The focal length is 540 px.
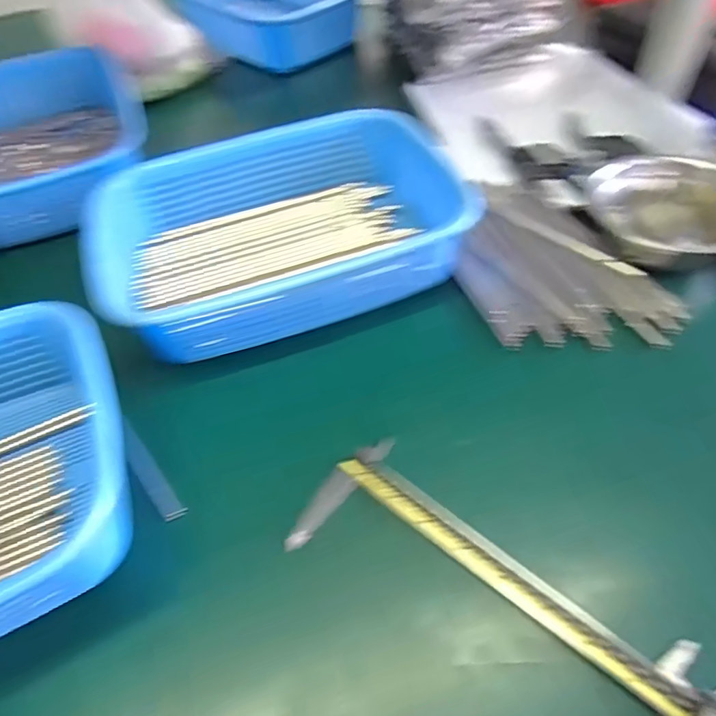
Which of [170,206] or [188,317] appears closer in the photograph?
[188,317]

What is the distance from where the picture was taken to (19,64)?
62.8 cm

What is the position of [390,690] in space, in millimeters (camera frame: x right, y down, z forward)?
(17, 170, 279)

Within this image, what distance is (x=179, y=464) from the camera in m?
0.415

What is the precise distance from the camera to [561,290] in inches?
17.24

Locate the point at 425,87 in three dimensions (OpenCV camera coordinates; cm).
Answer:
(8.2, -32.5, 65.5)

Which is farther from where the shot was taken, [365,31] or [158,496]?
[365,31]

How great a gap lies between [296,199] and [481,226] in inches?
7.06

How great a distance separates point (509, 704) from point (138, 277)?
397 mm

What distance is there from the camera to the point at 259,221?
0.511m

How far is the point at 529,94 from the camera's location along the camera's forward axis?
2.094 ft

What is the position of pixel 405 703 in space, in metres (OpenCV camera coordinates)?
(0.024, 0.175, 0.276)

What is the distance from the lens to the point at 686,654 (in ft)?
0.910

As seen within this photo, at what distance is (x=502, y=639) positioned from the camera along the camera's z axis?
28.8 centimetres

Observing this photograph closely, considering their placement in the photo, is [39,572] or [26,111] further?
[26,111]

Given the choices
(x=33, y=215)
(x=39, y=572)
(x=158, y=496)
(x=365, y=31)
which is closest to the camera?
(x=39, y=572)

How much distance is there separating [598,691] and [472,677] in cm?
6.1

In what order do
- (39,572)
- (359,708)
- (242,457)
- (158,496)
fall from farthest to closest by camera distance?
(242,457), (158,496), (39,572), (359,708)

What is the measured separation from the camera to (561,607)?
0.290m

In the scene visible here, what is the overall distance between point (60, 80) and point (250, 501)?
0.567 meters

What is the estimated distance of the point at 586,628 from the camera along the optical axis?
283mm

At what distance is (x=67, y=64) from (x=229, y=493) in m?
0.566

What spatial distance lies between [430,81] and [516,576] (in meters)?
0.579
